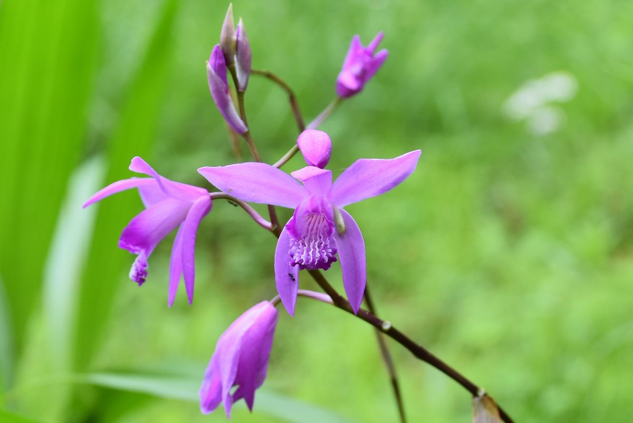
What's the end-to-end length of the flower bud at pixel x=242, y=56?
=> 1.8 cm
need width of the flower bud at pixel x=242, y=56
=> 0.4 cm
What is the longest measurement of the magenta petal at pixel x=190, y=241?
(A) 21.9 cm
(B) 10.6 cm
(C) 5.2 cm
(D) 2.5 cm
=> (D)
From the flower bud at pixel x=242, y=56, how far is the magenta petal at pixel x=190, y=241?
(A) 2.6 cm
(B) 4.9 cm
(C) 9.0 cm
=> (B)
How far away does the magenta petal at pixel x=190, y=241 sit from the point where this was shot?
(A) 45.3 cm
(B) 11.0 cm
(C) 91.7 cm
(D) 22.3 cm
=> (D)
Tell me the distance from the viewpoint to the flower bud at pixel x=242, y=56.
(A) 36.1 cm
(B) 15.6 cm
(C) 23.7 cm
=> (C)
